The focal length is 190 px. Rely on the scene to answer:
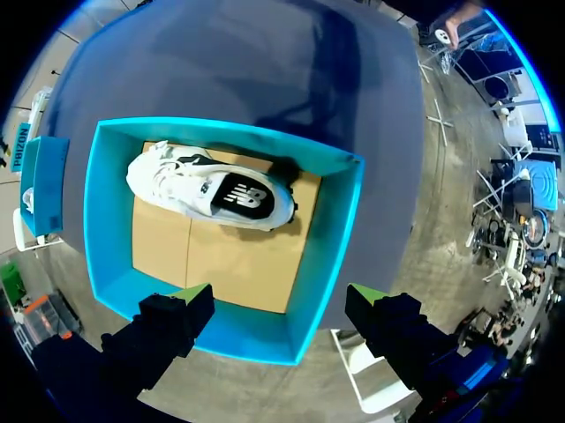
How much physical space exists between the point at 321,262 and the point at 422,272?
168.7 centimetres

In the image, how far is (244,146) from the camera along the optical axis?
0.768 ft

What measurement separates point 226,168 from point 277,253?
0.18 meters

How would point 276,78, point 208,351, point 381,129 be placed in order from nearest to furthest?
point 208,351, point 276,78, point 381,129

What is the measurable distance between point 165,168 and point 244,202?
0.415ft

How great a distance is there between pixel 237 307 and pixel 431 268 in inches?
71.41

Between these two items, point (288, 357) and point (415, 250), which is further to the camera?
point (415, 250)

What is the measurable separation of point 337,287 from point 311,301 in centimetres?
14.4

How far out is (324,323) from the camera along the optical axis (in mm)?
362

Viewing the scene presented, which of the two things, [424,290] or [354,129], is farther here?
[424,290]

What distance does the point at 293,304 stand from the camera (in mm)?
309

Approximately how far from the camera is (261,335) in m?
0.27

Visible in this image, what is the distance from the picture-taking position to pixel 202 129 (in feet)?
0.59

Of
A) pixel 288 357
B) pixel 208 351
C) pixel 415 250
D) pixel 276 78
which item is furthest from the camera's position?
pixel 415 250

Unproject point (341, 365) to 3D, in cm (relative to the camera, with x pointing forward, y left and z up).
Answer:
(137.5, -61.2, -152.8)

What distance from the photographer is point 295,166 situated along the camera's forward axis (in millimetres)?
289

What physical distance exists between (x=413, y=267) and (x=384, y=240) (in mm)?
1361

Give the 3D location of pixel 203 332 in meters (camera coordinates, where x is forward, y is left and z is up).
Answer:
(0.234, 0.122, -0.185)

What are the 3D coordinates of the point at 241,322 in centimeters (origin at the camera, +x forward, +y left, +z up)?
(28.8, 7.1, -19.1)

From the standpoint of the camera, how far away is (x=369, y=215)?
1.100 feet

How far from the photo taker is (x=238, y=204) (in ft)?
0.88

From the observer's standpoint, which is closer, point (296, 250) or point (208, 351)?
point (208, 351)

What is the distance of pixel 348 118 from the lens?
0.31 meters
